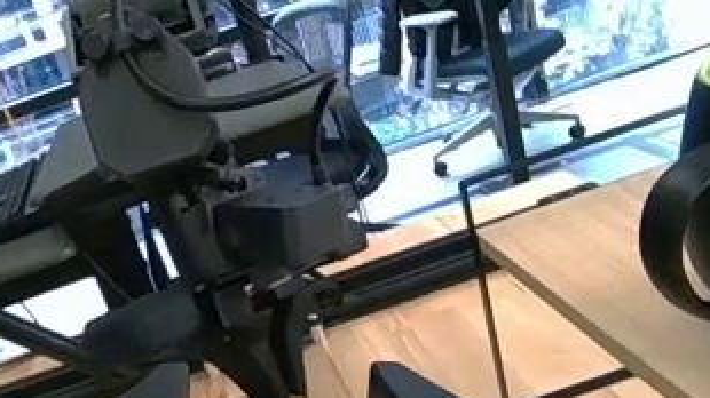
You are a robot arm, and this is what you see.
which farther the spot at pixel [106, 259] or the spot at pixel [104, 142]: The spot at pixel [106, 259]
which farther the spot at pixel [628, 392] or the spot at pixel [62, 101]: The spot at pixel [62, 101]
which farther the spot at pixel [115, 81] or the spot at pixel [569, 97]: The spot at pixel [569, 97]
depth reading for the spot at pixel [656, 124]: 144.6 in
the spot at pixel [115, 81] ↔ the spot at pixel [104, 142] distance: 1.2 in
